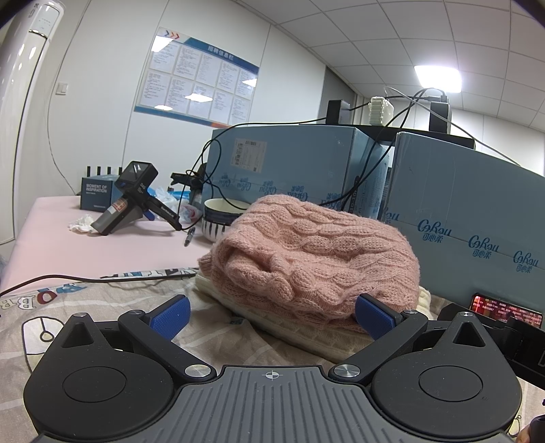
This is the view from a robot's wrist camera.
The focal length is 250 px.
Query: In this image, is the spot at (436, 81) over 4.6 metres away from the camera? (Y/N)
Result: N
Query: In this image, is the spot at (393, 178) over 0.85 metres away from the camera? (Y/N)
Result: N
Query: In this image, is the spot at (97, 111) over 0.8 metres away from the camera? (Y/N)
Result: Y
Query: In this image, is the spot at (279, 89) over 1 metre away from the camera? (Y/N)
Result: Y
Query: In this image, is the spot at (219, 335) over 0.13 metres away from the camera? (Y/N)
Result: Y
Query: In this image, is the spot at (236, 75) over 3.6 metres away from the camera? (Y/N)
Result: N
Query: What's the range from the camera to the spot at (234, 81) (metres)? Just the number.
Result: 2.10
Query: How far is the spot at (234, 81) to the spot at (236, 75) (metres)? Just the number.
Result: 0.08
